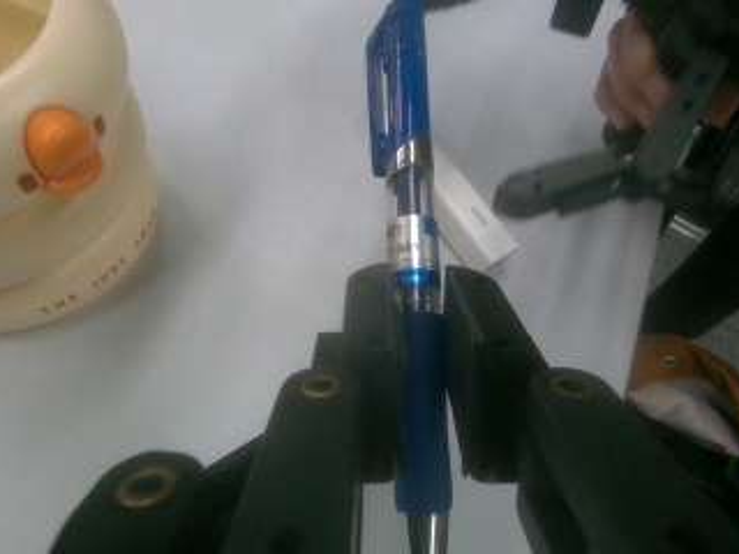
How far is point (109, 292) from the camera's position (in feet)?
0.63

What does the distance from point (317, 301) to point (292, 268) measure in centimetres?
1.8

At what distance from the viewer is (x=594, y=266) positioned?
261mm

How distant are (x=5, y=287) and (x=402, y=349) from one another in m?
0.14

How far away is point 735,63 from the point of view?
6.38 inches

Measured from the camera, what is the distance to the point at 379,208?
0.24m

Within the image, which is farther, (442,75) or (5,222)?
(442,75)

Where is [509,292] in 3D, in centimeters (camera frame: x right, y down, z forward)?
(6.7, 0.7, 24.0)

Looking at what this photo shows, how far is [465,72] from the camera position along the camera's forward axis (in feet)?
0.98

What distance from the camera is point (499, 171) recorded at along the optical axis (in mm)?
272

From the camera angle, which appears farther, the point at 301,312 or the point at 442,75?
the point at 442,75

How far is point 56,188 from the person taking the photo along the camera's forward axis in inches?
4.85

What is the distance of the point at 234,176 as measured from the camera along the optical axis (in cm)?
22.9

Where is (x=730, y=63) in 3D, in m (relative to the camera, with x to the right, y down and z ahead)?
(0.118, -0.070, 0.162)

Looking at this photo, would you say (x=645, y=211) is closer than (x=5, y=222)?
No

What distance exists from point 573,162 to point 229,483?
0.458 feet

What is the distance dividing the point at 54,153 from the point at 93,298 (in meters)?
0.07

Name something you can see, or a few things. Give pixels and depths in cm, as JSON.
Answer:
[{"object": "cream holder", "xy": [5, 174], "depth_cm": 11.2}]
